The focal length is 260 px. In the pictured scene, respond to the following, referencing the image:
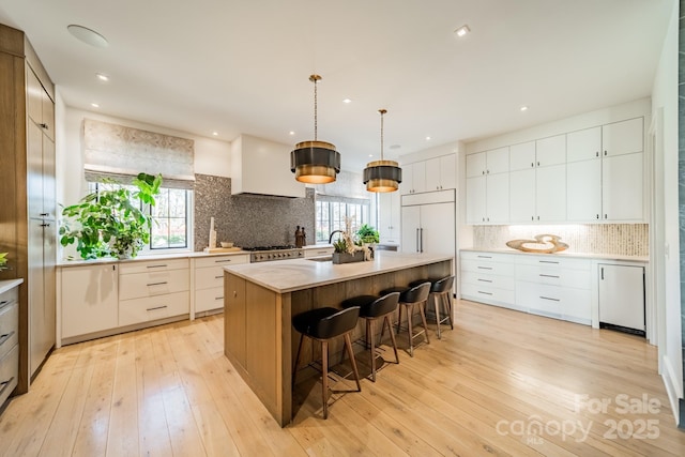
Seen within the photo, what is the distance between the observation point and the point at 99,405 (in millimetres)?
1938

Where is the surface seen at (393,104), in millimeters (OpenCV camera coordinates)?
(637, -1556, 3258)

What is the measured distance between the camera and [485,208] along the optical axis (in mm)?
4613

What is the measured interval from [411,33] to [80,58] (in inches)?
115

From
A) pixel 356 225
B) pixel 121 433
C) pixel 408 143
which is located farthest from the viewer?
pixel 356 225

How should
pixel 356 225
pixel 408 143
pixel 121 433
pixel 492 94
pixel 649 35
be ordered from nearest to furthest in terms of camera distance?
pixel 121 433
pixel 649 35
pixel 492 94
pixel 408 143
pixel 356 225

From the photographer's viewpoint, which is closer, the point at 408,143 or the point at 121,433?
the point at 121,433

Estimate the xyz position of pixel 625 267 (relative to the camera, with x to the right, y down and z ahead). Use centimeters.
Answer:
(344, 47, 316)

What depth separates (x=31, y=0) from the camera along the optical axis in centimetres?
174

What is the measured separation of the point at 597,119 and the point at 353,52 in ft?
11.5

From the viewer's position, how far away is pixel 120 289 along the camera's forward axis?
3.17 meters

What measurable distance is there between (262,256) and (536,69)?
4.11 meters

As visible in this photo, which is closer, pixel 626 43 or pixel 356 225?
pixel 626 43

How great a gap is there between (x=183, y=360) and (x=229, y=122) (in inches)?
122

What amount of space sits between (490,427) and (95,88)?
4786mm

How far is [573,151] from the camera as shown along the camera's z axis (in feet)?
12.1

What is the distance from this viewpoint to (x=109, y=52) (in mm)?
2275

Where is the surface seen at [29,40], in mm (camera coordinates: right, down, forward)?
(-2559, -1540, 2125)

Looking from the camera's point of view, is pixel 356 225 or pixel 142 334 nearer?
pixel 142 334

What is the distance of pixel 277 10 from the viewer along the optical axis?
5.97 ft

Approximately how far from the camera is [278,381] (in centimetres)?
175

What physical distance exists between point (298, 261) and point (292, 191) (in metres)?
2.19

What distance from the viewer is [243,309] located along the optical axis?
2.22 metres
